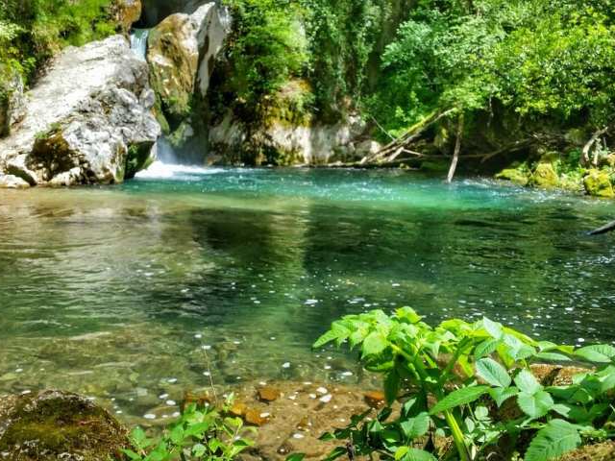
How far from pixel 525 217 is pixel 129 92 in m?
14.0

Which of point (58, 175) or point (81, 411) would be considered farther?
point (58, 175)

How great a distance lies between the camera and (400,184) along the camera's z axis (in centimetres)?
1980

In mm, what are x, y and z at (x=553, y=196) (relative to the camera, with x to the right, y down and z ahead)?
(7682, -1063, 17024)

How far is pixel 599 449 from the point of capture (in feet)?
5.40

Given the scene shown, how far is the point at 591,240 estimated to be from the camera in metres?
10.4

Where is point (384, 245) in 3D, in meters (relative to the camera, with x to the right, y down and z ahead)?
(1.37, 0.26, 9.72)

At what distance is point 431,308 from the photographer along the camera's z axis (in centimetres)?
621

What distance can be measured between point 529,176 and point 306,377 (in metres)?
18.6

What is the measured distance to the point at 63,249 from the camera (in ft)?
28.4

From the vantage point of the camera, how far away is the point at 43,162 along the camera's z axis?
16720 mm

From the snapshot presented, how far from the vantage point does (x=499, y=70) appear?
2126cm

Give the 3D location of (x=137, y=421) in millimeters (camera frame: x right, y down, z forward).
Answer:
(-1147, 1291, 3747)

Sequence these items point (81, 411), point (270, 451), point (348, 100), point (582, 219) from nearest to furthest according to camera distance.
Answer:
point (81, 411), point (270, 451), point (582, 219), point (348, 100)

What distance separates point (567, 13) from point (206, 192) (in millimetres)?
16330

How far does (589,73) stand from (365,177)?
873 cm

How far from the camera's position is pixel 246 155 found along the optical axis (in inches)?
1061

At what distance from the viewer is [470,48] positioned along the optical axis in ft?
75.9

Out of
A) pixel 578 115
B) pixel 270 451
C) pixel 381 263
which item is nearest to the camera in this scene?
pixel 270 451

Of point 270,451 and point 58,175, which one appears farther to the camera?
point 58,175

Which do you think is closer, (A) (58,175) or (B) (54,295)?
(B) (54,295)

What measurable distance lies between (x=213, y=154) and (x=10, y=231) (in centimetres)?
1845

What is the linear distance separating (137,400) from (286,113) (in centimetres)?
2412
